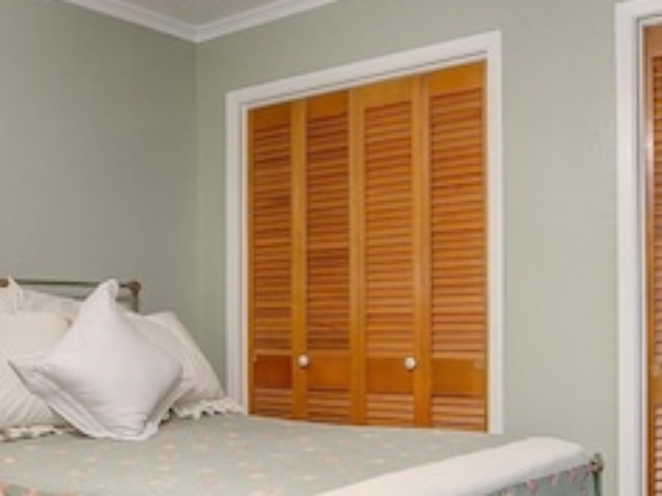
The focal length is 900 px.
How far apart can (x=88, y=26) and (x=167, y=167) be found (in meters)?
0.69

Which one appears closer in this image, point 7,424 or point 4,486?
point 4,486

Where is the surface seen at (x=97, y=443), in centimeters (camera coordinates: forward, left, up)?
(250, 67, -56)

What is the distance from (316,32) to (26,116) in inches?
49.4

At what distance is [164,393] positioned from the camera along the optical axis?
9.22 feet

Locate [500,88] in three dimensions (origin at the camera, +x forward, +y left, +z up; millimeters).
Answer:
(3380, -602, 565)

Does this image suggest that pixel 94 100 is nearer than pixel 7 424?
No

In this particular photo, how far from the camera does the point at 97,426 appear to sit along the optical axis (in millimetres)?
2609

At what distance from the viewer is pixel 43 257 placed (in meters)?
3.51

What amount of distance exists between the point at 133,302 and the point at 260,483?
206 cm

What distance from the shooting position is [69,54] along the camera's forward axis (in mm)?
3709

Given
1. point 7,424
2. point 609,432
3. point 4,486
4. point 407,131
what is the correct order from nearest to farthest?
point 4,486, point 7,424, point 609,432, point 407,131

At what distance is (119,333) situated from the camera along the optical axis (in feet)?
9.22

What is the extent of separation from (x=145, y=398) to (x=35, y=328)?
44 centimetres

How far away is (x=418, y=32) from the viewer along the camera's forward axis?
3.60 m

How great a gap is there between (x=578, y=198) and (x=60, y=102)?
2.05 m

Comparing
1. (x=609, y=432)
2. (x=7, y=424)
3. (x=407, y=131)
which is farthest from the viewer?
(x=407, y=131)

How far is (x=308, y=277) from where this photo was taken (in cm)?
391

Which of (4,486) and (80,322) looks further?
(80,322)

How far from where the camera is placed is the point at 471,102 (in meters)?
3.50

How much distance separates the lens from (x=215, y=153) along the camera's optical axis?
423 cm

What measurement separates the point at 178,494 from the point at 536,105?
2.06 meters

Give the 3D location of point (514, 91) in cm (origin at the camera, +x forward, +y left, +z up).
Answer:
(335, -65, 55)
